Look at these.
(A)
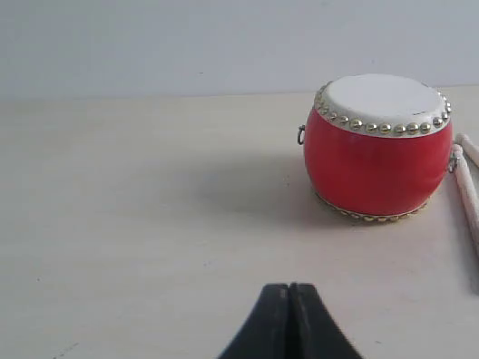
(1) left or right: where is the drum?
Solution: Right
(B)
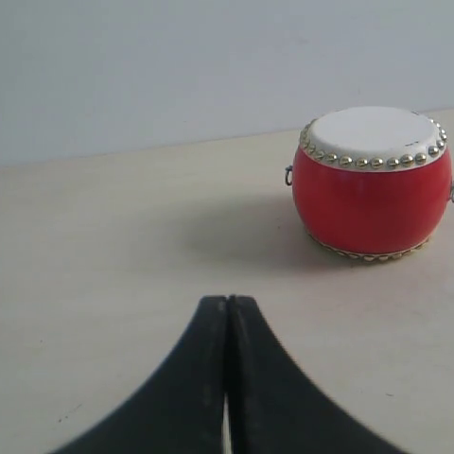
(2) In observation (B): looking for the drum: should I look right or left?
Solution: Right
